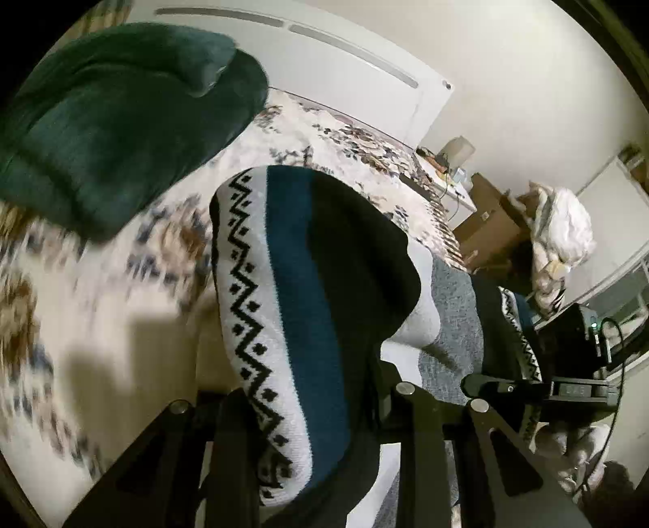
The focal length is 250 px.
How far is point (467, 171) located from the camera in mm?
1403

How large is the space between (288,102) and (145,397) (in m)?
0.99

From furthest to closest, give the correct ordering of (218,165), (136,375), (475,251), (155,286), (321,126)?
1. (475,251)
2. (321,126)
3. (218,165)
4. (155,286)
5. (136,375)

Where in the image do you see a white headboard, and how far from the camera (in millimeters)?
(325, 61), 800 millimeters

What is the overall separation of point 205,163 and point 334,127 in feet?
1.94

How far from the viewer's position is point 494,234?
4.445 ft

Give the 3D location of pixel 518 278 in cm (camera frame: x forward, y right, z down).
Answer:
(136.1, 132.6, 2.6)

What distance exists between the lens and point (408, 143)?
1163 mm

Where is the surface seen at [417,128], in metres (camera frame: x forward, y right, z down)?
(1.098, 0.469, -0.785)

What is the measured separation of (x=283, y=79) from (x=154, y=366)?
1163mm

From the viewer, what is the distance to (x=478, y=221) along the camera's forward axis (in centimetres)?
136.0

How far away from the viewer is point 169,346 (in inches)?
10.45

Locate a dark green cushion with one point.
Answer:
(122,122)

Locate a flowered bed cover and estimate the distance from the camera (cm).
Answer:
[345, 134], 83.5 cm

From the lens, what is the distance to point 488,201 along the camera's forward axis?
1.30 m

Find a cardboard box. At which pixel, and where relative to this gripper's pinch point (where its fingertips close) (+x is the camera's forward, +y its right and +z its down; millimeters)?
(491, 219), offset (1140, 1004, -374)

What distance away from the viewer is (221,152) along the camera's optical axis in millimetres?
485

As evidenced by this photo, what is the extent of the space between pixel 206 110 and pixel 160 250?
32.8 centimetres

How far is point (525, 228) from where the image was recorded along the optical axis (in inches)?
50.91

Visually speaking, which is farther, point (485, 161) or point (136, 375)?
point (485, 161)

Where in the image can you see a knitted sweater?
(300, 284)

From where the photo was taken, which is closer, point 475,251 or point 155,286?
point 155,286
